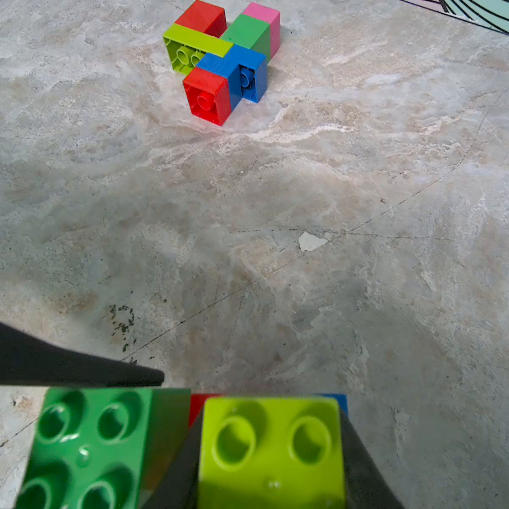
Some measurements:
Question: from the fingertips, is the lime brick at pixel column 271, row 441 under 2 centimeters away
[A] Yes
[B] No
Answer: [B] No

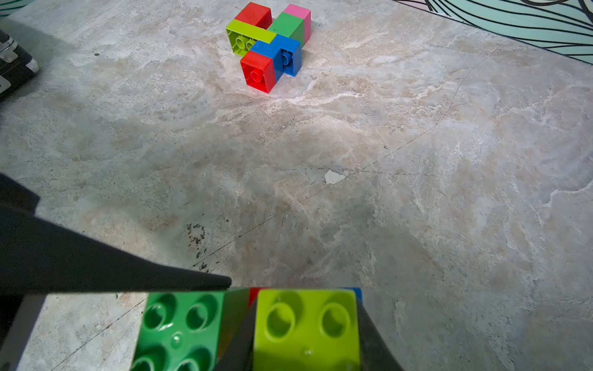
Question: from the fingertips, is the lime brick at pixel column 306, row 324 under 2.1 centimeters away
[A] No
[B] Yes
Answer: [A] No

